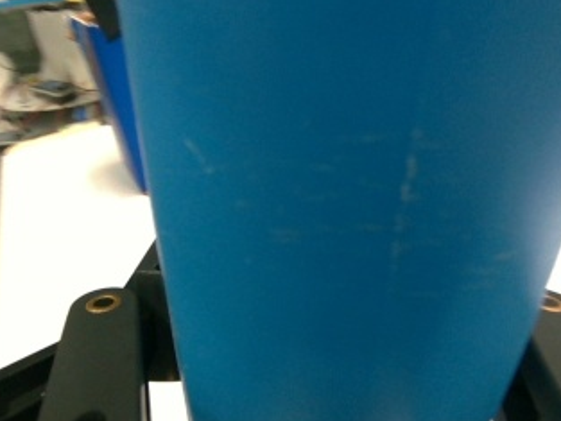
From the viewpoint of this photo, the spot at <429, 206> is 4cm away.
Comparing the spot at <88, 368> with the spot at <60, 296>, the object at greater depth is the spot at <60, 296>.
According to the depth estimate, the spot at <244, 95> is 4cm from the camera.
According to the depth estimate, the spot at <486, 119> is 4cm from the camera.
